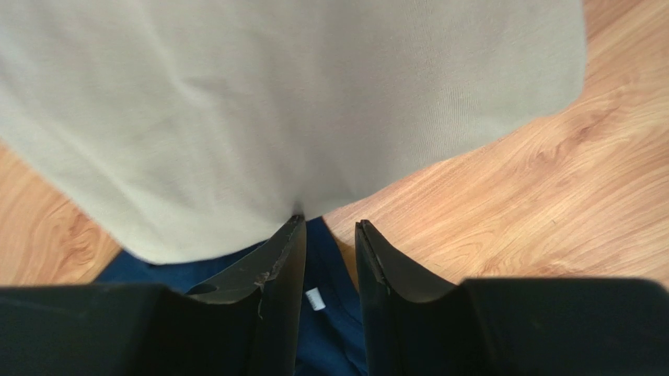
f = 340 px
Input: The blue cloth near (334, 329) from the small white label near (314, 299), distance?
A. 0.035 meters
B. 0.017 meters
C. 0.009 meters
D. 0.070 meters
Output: A
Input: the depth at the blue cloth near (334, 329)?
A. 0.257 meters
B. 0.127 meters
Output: A
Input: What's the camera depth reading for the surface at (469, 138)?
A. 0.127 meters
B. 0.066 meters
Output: A
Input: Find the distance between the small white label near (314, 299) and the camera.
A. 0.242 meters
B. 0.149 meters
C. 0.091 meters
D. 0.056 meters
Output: A
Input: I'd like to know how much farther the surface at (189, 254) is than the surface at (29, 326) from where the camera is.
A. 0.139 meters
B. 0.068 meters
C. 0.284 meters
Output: A
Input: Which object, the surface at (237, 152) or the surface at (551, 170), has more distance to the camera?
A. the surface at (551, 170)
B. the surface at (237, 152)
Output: A
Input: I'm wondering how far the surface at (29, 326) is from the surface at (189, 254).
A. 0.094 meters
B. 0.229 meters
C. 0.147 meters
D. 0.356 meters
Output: C
